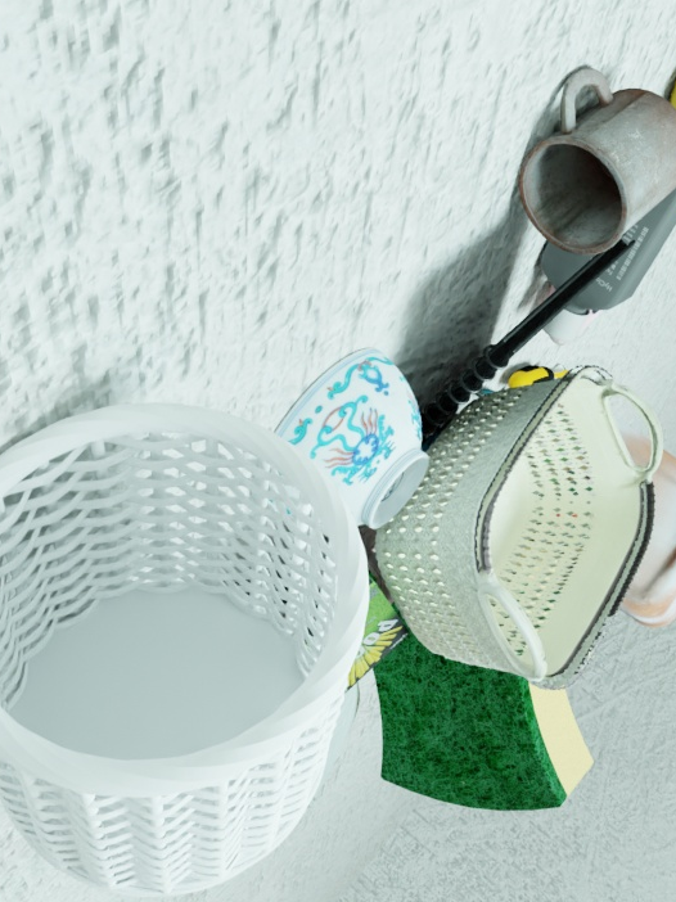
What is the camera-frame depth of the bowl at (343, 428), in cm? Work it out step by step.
Edge pixels: (318, 378), (416, 490)
True span across the view ≈ 10.6 cm
Span in the image = √((416 - 318)² + (490 - 378)²) = 149 px
Focal length ≈ 1180 px
Depth = focal length × true span / span in the image = 1180 × 10.6 / 149 = 83.9 cm
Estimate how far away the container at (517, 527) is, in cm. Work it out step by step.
Edge pixels: (615, 383), (439, 656)
True span across the view ≈ 25.2 cm
Span in the image = √((615 - 439)² + (656 - 383)²) = 325 px
Depth = focal length × true span / span in the image = 1180 × 25.2 / 325 = 91.5 cm
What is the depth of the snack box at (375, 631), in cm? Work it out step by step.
Edge pixels: (377, 582), (349, 688)
True span across the view ≈ 7.9 cm
Span in the image = √((377 - 349)² + (688 - 582)²) = 110 px
Depth = focal length × true span / span in the image = 1180 × 7.9 / 110 = 84.7 cm
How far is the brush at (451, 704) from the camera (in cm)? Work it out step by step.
Edge pixels: (354, 665), (576, 787)
True span across the view ≈ 23.6 cm
Span in the image = √((576 - 354)² + (787 - 665)²) = 253 px
Depth = focal length × true span / span in the image = 1180 × 23.6 / 253 = 110.1 cm
